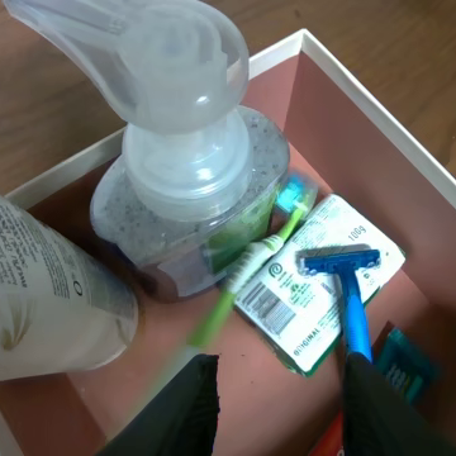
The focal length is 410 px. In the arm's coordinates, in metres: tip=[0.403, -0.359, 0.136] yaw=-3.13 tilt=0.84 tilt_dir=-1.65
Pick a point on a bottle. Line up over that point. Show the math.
Bottle: pixel (184, 196)
Going straight down, the gripper lands at: (240, 385)
Offset right in the picture ~ -0.025 m
Offset up in the picture ~ 0.054 m
Picture right, in the arm's axes = (cos(yaw), sin(yaw)) = (cos(-3.13), sin(-3.13)) = (-1.000, -0.012)
Picture up, in the arm's axes = (-sin(yaw), cos(yaw)) = (0.012, -1.000)
Move = offset right * picture right + offset up * picture up = -0.025 * (-1.000, -0.012) + 0.054 * (0.012, -1.000) = (0.026, -0.054) m
Target = tip + move = (0.403, -0.359) + (0.026, -0.054) = (0.429, -0.413) m
Distance to move = sqrt(0.026**2 + (-0.054)**2) = 0.060 m
Lined up before the move (within 0.02 m)? 0.060 >= 0.02, so no
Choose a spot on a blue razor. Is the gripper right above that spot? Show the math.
Blue razor: pixel (341, 265)
Going straight down, the gripper lands at: (240, 385)
Offset right in the picture ~ 0.049 m
Offset up in the picture ~ 0.058 m
Picture right, in the arm's axes = (cos(yaw), sin(yaw)) = (cos(-3.13), sin(-3.13)) = (-1.000, -0.012)
Picture up, in the arm's axes = (-sin(yaw), cos(yaw)) = (0.012, -1.000)
Move = offset right * picture right + offset up * picture up = 0.049 * (-1.000, -0.012) + 0.058 * (0.012, -1.000) = (-0.048, -0.059) m
Target = tip + move = (0.403, -0.359) + (-0.048, -0.059) = (0.355, -0.418) m
Distance to move = sqrt((-0.048)**2 + (-0.059)**2) = 0.076 m
Lined up (within 0.02 m)? 0.076 >= 0.02, so no
